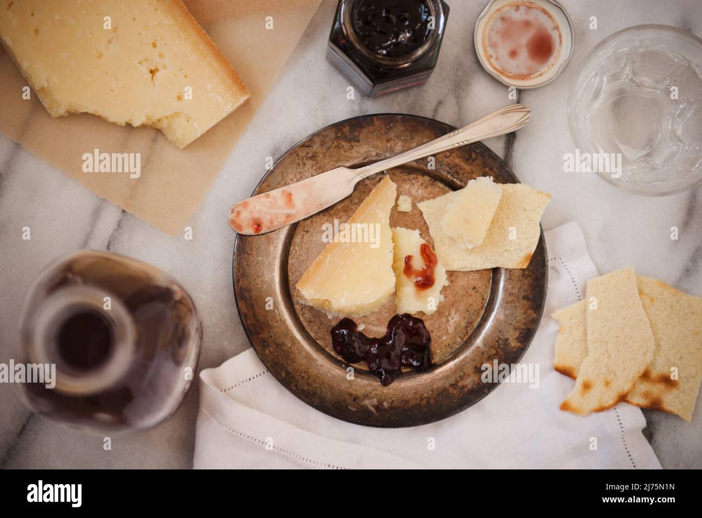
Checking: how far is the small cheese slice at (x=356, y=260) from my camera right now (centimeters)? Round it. 35
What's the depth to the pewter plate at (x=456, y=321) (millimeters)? 370
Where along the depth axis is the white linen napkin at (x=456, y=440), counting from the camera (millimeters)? 375
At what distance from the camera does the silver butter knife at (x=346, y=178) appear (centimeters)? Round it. 36
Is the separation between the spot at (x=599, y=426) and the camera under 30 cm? No.
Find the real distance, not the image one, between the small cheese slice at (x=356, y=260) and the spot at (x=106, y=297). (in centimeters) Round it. 13
